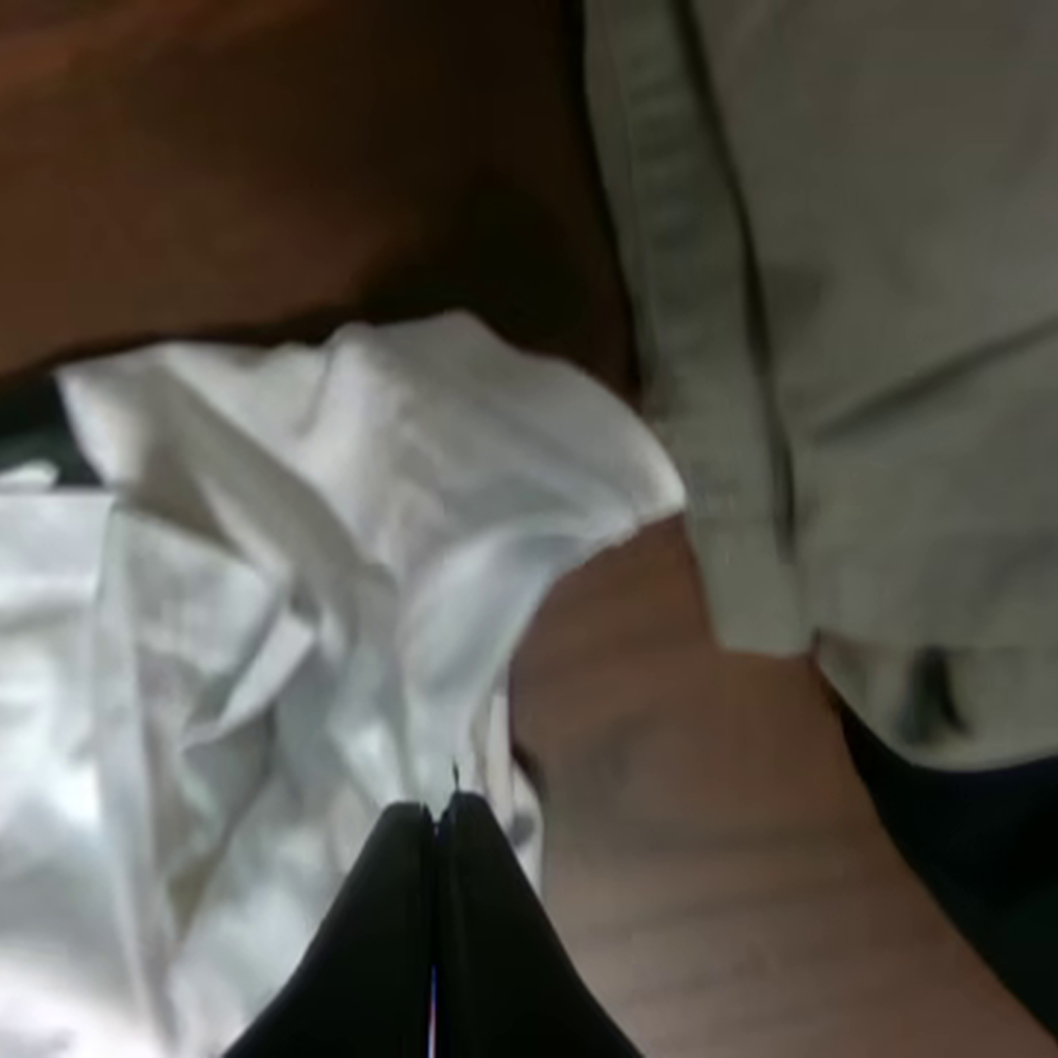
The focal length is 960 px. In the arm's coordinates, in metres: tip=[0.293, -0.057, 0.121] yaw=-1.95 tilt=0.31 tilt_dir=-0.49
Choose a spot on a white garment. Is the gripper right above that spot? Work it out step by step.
White garment: pixel (69, 709)
Where the gripper would land: (420, 647)
Gap right in the image ~ -0.080 m
Gap up in the image ~ -0.022 m
Image right, in the arm's axes = (cos(yaw), sin(yaw)) = (cos(-1.95), sin(-1.95)) = (-0.370, -0.929)
Image up, in the arm's axes = (-sin(yaw), cos(yaw)) = (0.929, -0.370)
Move = gap right * image right + gap up * image up = -0.080 * (-0.370, -0.929) + (-0.022) * (0.929, -0.370) = (0.009, 0.082) m
New position = tip + move = (0.293, -0.057) + (0.009, 0.082) = (0.302, 0.025) m
Distance to move = sqrt(0.009**2 + 0.082**2) = 0.082 m
Lined up (within 0.02 m)? 0.082 >= 0.02, so no
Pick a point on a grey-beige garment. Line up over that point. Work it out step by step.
Grey-beige garment: pixel (1003, 218)
Where the gripper would land: (420, 647)
Gap right in the image ~ 0.098 m
Gap up in the image ~ 0.079 m
Image right, in the arm's axes = (cos(yaw), sin(yaw)) = (cos(-1.95), sin(-1.95)) = (-0.370, -0.929)
Image up, in the arm's axes = (-sin(yaw), cos(yaw)) = (0.929, -0.370)
Move = gap right * image right + gap up * image up = 0.098 * (-0.370, -0.929) + 0.079 * (0.929, -0.370) = (0.037, -0.120) m
New position = tip + move = (0.293, -0.057) + (0.037, -0.120) = (0.330, -0.177) m
Distance to move = sqrt(0.037**2 + (-0.120)**2) = 0.126 m
Lined up before the move (within 0.02 m)? 0.126 >= 0.02, so no
